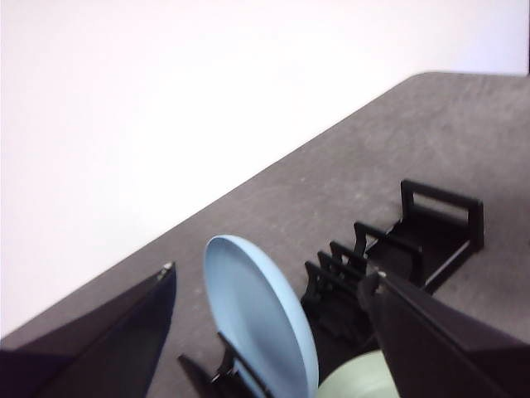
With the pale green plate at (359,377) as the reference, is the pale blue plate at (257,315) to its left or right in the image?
Left
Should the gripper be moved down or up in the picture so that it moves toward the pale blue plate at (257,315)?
Down
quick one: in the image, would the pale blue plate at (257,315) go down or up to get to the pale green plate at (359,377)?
Down
